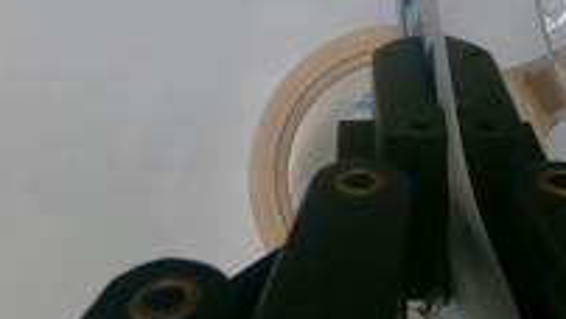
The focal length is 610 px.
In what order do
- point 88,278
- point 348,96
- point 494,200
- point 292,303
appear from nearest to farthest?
1. point 292,303
2. point 494,200
3. point 348,96
4. point 88,278

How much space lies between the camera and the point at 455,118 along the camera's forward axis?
9.0cm

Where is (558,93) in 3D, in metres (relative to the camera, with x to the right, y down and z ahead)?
(0.072, -0.017, 0.150)

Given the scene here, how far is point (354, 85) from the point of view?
0.16m

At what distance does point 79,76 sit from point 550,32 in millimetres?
184

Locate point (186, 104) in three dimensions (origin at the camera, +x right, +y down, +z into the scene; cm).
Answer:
(-3.8, -2.2, 25.2)

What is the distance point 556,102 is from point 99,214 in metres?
0.17

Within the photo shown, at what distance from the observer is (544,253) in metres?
0.07

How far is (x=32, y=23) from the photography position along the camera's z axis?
0.836ft

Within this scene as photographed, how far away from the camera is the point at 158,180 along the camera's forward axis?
25.0 cm

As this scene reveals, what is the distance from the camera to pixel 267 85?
0.828 feet

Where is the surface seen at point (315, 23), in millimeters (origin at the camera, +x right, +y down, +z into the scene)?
(14, -57, 254)

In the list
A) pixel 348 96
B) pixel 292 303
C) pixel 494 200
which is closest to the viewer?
pixel 292 303

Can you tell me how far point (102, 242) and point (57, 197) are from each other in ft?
0.08

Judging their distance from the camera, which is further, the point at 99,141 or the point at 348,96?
the point at 99,141

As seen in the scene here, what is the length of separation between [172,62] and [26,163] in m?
0.07

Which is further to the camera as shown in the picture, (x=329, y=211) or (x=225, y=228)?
(x=225, y=228)

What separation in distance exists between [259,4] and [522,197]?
19.9cm

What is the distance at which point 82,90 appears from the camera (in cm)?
25.3

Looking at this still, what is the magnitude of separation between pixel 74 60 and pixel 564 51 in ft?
0.62

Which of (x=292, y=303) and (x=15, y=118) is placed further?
(x=15, y=118)

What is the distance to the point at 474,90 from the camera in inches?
4.01

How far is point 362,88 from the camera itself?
6.47 inches
